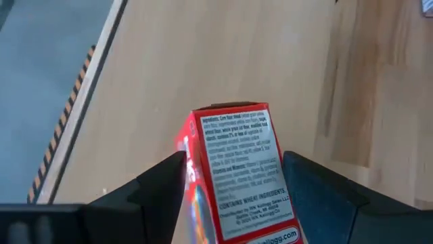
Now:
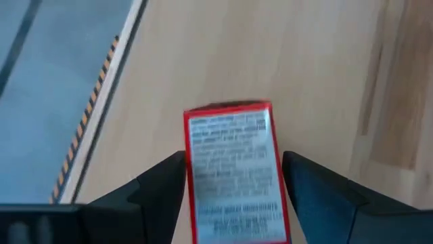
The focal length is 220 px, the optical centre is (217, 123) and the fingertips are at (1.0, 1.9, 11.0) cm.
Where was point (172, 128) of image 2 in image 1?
[151, 135]
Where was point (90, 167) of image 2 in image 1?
[67, 170]
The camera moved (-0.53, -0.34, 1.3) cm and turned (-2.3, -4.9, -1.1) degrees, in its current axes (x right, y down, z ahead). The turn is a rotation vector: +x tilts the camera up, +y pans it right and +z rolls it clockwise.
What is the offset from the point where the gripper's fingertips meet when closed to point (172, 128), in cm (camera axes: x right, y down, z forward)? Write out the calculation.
In image 1: (151, 135)
Lens distortion: small
Corrected for the turn = (151, 135) rotated by (2.3, 4.9, 1.1) degrees = (171, 125)
Shift in y = 125 - 128 = -3 px, too small to triangulate
Depth by eye: about 17.5 cm
Right of the camera = (x - centre x) * depth / focal length = (172 - 217) * 17.5 / 220 = -3.6 cm
Down from the camera = (y - centre y) * depth / focal length = (128 - 123) * 17.5 / 220 = 0.4 cm
Offset = (right, down, depth) - fingertips = (-3.6, 0.4, 17.5) - (1.0, 1.9, 11.0) = (-4.6, -1.5, 6.5) cm
Between the fingers? no
